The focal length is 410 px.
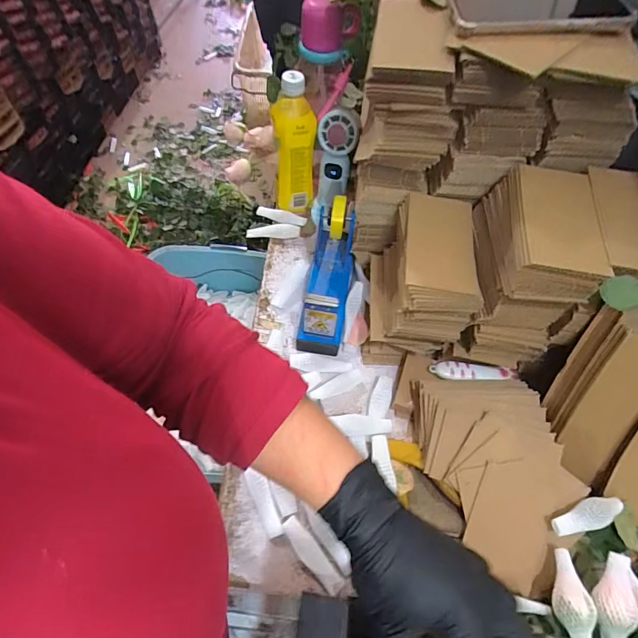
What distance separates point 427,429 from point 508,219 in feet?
0.832

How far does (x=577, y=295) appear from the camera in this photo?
0.400 m

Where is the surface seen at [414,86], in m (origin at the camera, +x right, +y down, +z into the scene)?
(0.093, -0.227, 0.398)

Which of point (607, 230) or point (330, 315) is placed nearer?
point (607, 230)

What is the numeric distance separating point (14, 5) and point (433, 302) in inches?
60.65

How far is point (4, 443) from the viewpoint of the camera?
135mm

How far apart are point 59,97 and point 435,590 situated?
86.21 inches

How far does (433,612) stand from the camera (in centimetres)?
24.0

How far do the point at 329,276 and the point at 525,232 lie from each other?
0.917 ft

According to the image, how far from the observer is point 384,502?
0.265 metres

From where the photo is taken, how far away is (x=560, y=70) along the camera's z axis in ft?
1.230

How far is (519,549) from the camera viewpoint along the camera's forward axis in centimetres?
44.1

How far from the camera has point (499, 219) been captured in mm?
441

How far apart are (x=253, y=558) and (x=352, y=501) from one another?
257mm

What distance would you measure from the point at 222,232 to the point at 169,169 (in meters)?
0.918

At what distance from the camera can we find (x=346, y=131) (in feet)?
1.956

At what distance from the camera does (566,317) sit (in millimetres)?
450

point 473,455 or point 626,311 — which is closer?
point 626,311

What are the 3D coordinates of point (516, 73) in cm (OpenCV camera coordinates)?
(18.3, -22.7, 37.8)

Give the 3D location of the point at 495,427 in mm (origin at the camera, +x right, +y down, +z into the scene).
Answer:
(204, 125, 472)

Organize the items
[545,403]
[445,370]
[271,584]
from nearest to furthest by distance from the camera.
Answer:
[271,584]
[545,403]
[445,370]

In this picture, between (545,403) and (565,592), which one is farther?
(545,403)

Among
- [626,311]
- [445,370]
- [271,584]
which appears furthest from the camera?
[445,370]
